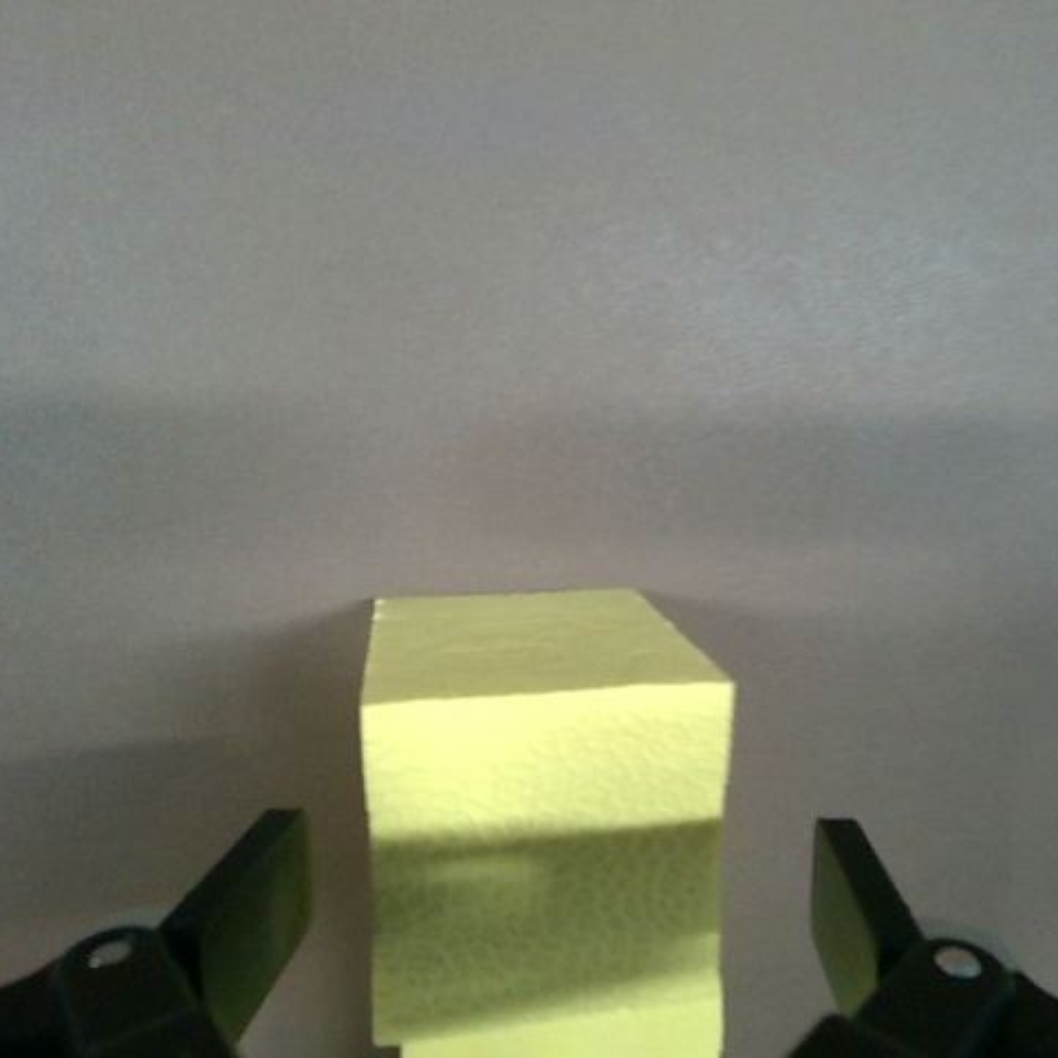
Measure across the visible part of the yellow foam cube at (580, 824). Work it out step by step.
True span ≈ 5.6 cm
Endpoints: (369, 824), (721, 824)
Span in pixels = 721 − 369 = 352 px
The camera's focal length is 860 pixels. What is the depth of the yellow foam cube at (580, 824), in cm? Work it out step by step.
Distance from the camera = focal length × true span ÷ span in pixels = 860 × 5.6 ÷ 352 = 13.7 cm
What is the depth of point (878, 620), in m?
0.217
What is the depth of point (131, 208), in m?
0.163
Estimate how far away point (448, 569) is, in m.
0.190
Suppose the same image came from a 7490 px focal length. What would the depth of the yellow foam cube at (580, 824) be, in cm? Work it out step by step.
Distance from the camera = focal length × true span ÷ span in pixels = 7490 × 5.6 ÷ 352 = 119.2 cm
